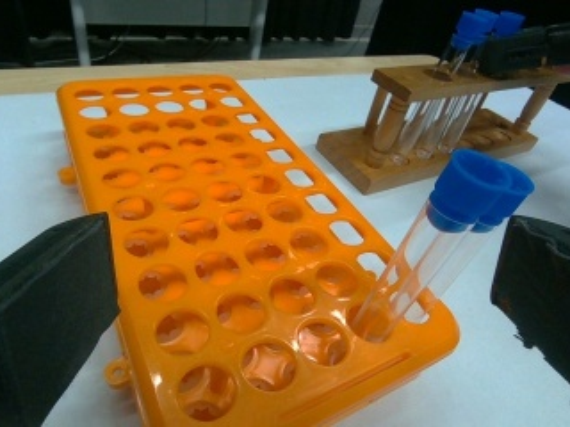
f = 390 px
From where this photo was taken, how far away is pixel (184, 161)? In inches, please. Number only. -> 8.1
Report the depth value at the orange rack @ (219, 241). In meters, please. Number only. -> 0.167
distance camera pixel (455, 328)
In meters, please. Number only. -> 0.159
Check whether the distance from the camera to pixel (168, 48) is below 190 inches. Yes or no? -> yes
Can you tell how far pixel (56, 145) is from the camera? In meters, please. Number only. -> 0.270
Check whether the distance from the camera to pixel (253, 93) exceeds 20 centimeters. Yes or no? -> yes
